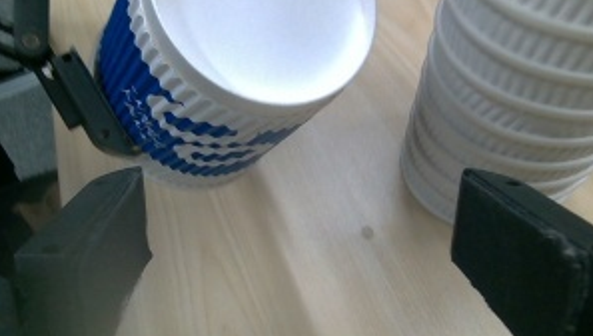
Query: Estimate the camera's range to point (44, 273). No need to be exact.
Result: about 6 cm
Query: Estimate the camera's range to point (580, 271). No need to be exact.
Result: about 7 cm
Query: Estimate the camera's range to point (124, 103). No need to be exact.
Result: about 13 cm
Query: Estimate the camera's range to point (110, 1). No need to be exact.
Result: about 33 cm
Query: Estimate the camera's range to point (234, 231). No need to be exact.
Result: about 22 cm
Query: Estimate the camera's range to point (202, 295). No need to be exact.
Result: about 21 cm
